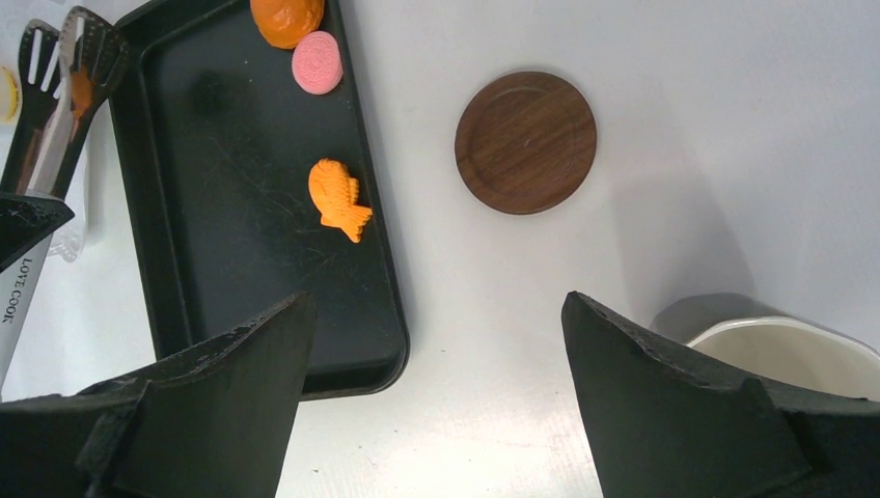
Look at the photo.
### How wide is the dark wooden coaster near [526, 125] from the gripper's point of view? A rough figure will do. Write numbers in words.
nine centimetres

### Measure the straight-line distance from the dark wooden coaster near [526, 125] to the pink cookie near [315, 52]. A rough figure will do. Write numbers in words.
seventeen centimetres

